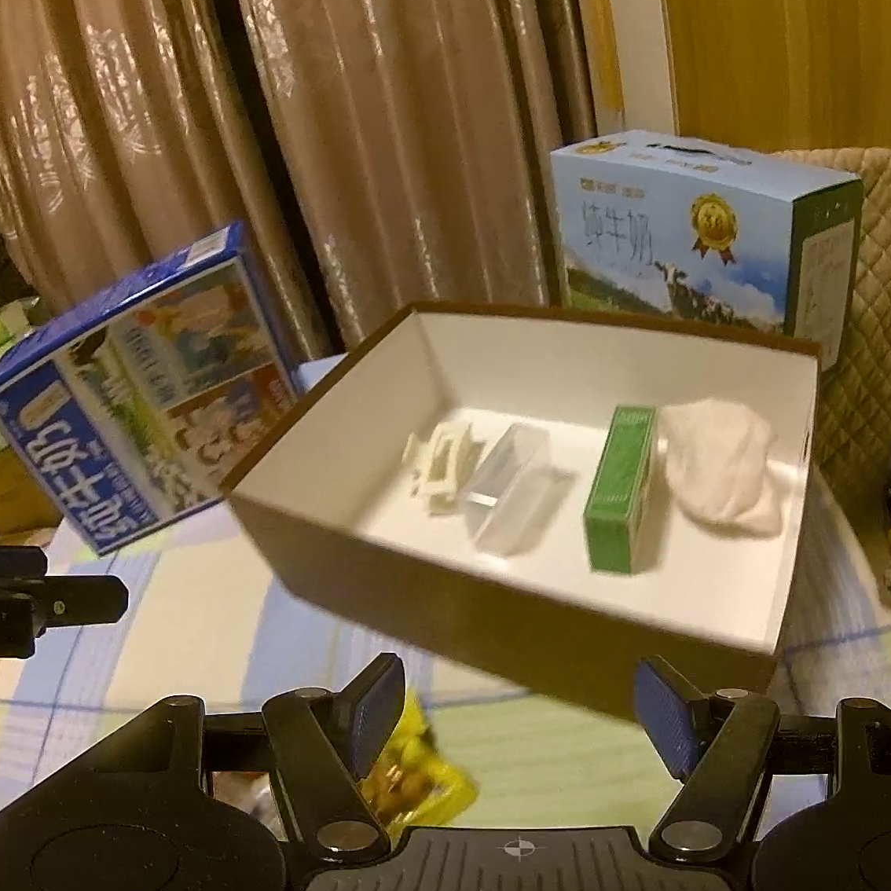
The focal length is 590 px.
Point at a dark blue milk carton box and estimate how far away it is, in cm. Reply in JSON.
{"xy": [142, 405], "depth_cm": 42.6}
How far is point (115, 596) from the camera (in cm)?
19.3
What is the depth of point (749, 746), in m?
0.075
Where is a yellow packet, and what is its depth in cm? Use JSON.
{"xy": [417, 775], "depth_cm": 31.1}
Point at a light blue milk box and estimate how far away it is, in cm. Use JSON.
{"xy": [692, 232], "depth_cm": 42.7}
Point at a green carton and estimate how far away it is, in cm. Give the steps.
Location: (622, 493)
Opposite edges: (592, 484), (647, 493)
Size in the image = √((647 - 592)² + (493 - 484)²) = 56 px
True size ≈ 3.7 cm
Depth = focal length · true size / size in the image = 590 · 3.7 / 56 = 39.0 cm
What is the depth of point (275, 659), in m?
0.396
